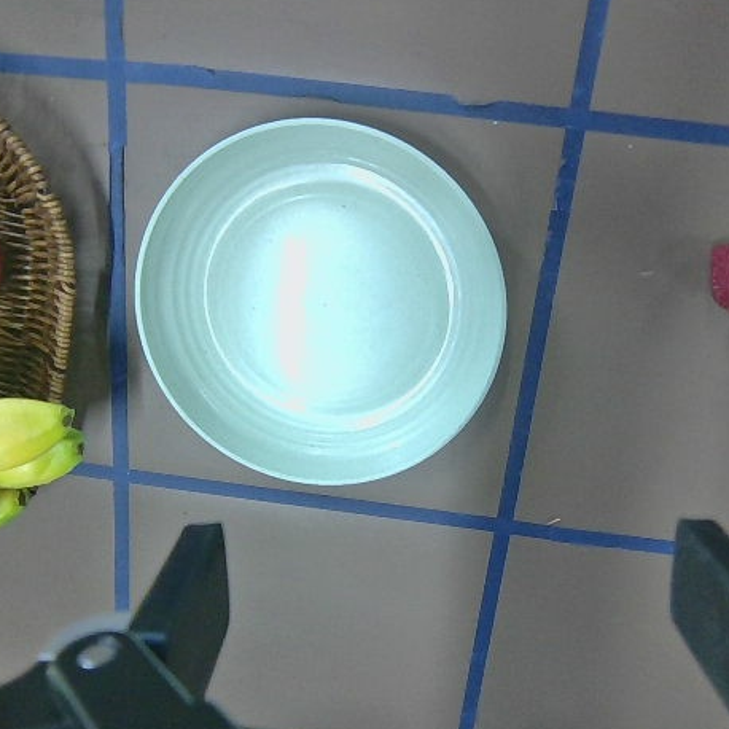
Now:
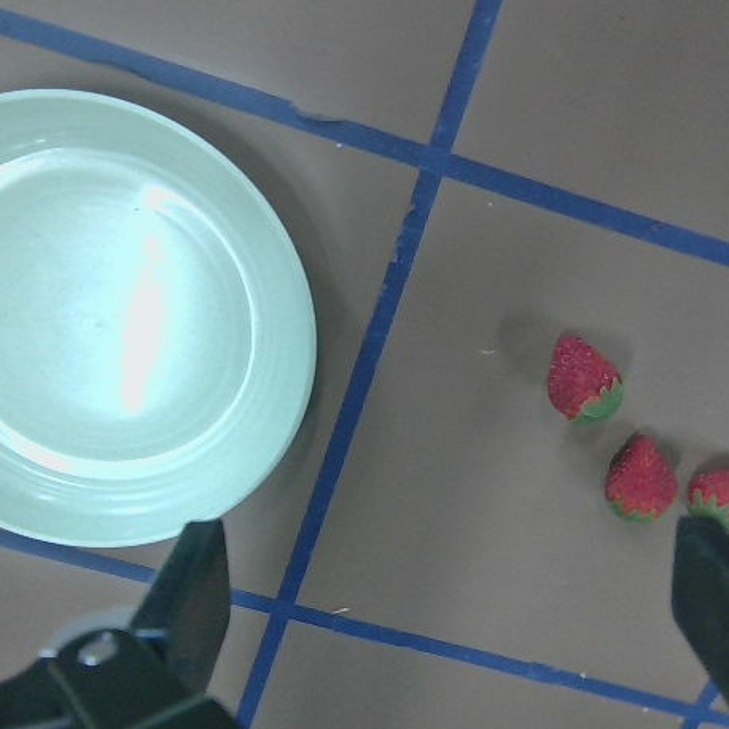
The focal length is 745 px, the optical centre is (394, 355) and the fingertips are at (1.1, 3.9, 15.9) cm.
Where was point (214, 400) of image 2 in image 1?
[424, 352]
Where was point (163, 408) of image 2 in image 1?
[384, 365]
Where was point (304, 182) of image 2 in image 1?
[472, 158]
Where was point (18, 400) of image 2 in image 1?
[271, 376]
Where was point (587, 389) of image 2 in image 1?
out of view
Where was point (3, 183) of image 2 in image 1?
[242, 205]
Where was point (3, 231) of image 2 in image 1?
[245, 243]
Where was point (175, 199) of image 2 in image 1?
[373, 192]
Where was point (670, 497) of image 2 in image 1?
out of view
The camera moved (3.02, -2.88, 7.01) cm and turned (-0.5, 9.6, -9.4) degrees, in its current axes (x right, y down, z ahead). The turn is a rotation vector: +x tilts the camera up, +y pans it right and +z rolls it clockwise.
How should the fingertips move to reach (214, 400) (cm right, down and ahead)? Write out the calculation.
Same point in image 1: (424, 352)
Lens distortion: small
Corrected for the turn = (424, 352) rotated by (0.5, -9.6, 9.4) degrees = (300, 340)
Disparity in x = 300 - 214 = 86 px
Pixels from centre = 300 - 394 = -94 px
Depth = (focal length × move right - pixels from centre × move ahead) / disparity = (745 × 3.02 - (-94) × 7.01) / 86 = (2249.9 - (-658.94)) / 86 = 2908.84 / 86 = 33.8 cm
Right of the camera = (x - centre x) × depth / focal length = (214 - 394) × 33.8 / 745 = -8.2 cm
Down from the camera = (y - centre y) × depth / focal length = (400 - 355) × 33.8 / 745 = 2.0 cm
Offset = (right, down, depth) - fingertips = (-8.2, 2.0, 33.8) - (1.1, 3.9, 15.9) = (-9.3, -1.9, 17.9) cm
Between the fingers? no
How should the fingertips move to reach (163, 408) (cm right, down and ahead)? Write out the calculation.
Same point in image 1: (384, 365)
Lens distortion: small
Corrected for the turn = (384, 365) rotated by (0.5, -9.6, 9.4) degrees = (257, 346)
Disparity in x = 257 - 163 = 94 px
Pixels from centre = 257 - 394 = -137 px
Depth = (focal length × move right - pixels from centre × move ahead) / disparity = (745 × 3.02 - (-137) × 7.01) / 94 = (2249.9 - (-960.37)) / 94 = 3210.27 / 94 = 34.2 cm
Right of the camera = (x - centre x) × depth / focal length = (163 - 394) × 34.2 / 745 = -10.6 cm
Down from the camera = (y - centre y) × depth / focal length = (408 - 355) × 34.2 / 745 = 2.4 cm
Offset = (right, down, depth) - fingertips = (-10.6, 2.4, 34.2) - (1.1, 3.9, 15.9) = (-11.7, -1.5, 18.3) cm
Between the fingers? no
